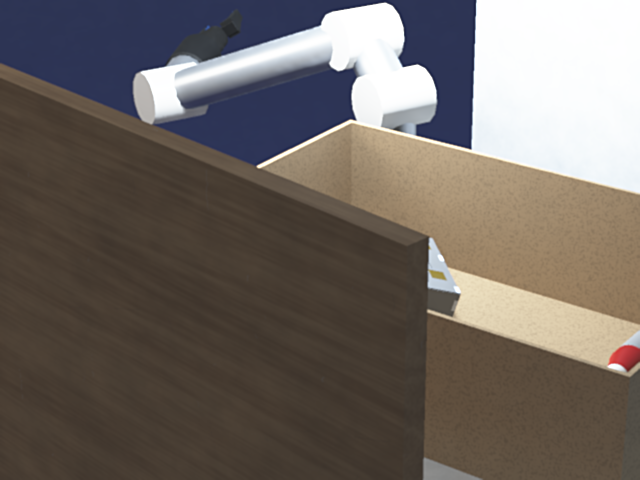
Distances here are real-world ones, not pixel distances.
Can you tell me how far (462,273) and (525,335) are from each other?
0.589 feet

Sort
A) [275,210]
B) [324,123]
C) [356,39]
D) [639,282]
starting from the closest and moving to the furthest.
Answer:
[275,210] → [639,282] → [356,39] → [324,123]

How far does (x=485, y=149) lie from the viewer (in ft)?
7.749

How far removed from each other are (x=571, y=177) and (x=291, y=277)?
90.8cm

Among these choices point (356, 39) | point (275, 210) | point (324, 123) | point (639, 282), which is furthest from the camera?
point (324, 123)

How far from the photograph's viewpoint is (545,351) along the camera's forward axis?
5.042ft

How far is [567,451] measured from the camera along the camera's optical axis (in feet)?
5.126

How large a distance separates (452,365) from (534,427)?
0.103 metres

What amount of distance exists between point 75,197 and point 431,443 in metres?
0.572

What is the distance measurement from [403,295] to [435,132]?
153.21 inches

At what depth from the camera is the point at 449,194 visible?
2042 mm

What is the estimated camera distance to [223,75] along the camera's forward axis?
7.346 ft

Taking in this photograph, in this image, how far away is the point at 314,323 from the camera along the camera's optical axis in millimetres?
1076

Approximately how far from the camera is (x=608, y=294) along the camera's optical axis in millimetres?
1950

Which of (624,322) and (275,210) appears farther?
(624,322)

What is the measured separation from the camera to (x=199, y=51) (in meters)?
2.372

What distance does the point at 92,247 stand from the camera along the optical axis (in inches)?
49.26

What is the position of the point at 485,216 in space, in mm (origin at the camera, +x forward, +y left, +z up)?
(2020, -207, 29)

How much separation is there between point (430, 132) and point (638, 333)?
10.069 ft

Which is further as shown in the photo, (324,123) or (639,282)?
(324,123)

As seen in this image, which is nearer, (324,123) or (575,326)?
(575,326)

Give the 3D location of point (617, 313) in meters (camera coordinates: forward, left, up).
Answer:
(1.951, -0.360, -0.089)

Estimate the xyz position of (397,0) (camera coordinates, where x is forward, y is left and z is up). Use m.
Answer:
(6.139, -0.295, 0.912)
